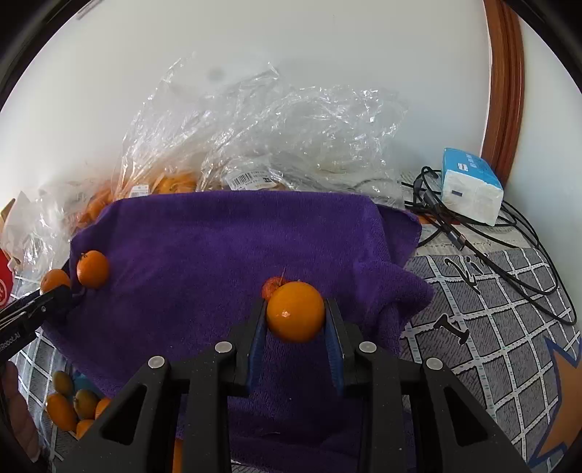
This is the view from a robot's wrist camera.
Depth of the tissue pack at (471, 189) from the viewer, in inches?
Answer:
Its depth is about 8.2 inches.
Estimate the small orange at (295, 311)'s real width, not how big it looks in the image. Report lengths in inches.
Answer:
I'd say 1.1 inches.
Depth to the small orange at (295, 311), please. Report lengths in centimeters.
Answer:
The camera is 10.2 centimeters from the small orange at (295, 311).
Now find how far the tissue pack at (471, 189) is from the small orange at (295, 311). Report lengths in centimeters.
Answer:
About 26.3 centimeters apart.
